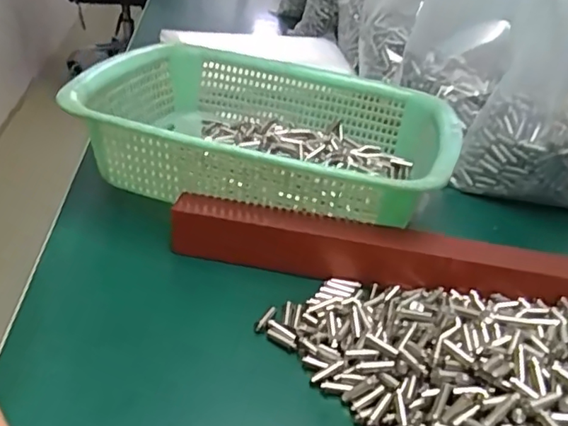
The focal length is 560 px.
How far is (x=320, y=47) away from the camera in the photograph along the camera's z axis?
84.3 centimetres

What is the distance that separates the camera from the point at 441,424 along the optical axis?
28.1cm

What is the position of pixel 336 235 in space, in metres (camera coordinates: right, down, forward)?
(0.036, 0.016, 0.386)

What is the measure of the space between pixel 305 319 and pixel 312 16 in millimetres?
678

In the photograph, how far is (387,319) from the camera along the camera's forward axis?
13.69 inches

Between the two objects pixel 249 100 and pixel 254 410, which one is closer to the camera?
pixel 254 410

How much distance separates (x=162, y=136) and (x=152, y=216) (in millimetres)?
78

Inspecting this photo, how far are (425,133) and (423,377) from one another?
0.938 ft

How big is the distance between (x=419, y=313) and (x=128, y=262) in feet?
0.737

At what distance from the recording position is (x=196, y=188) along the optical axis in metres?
0.419

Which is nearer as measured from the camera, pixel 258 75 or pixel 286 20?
pixel 258 75

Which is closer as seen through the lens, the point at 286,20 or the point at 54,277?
the point at 54,277

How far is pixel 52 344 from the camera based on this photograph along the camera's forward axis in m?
0.435

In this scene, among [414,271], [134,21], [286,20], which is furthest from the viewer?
[134,21]

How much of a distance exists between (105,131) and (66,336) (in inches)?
6.22

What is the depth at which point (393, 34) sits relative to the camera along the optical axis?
2.245ft

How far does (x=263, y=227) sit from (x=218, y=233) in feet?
0.109

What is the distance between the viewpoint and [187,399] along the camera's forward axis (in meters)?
0.430

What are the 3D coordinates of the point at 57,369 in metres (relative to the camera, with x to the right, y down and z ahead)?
(-0.170, 0.118, 0.432)

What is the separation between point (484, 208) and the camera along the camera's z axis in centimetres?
53.8

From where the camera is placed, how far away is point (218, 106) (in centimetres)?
59.4

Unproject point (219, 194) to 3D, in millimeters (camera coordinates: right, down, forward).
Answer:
(-47, -13, 415)

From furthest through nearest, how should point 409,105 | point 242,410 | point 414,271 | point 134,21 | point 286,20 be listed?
point 134,21 > point 286,20 > point 409,105 > point 242,410 > point 414,271
